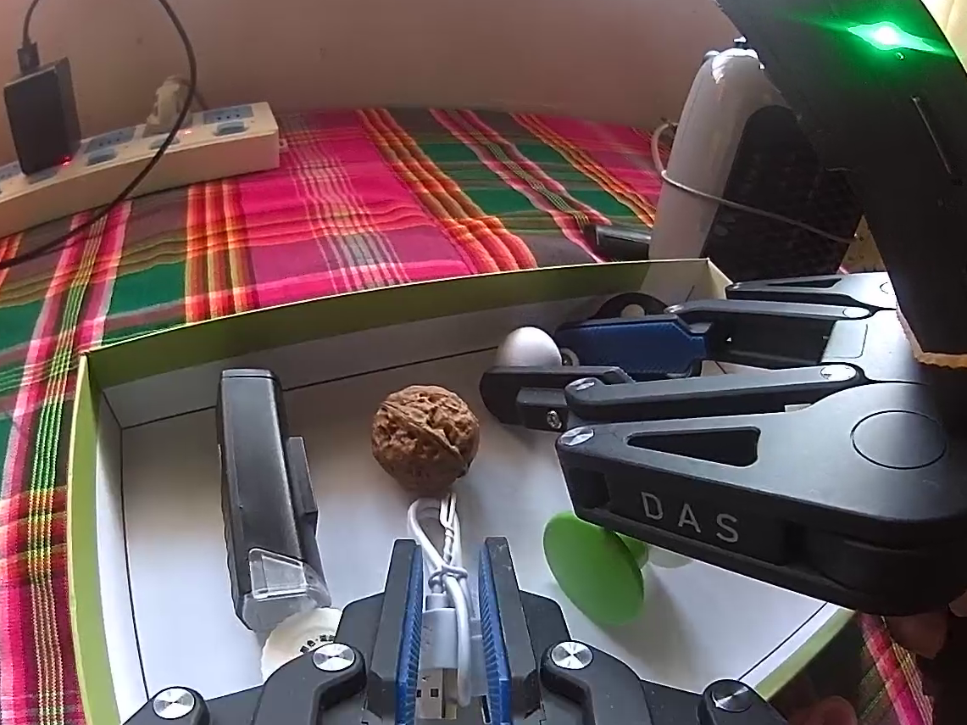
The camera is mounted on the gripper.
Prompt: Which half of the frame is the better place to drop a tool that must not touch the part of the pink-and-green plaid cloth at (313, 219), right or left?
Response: right

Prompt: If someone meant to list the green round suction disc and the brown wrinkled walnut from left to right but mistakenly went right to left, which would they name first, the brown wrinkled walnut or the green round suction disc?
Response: the green round suction disc

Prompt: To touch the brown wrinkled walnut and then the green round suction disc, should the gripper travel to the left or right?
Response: right

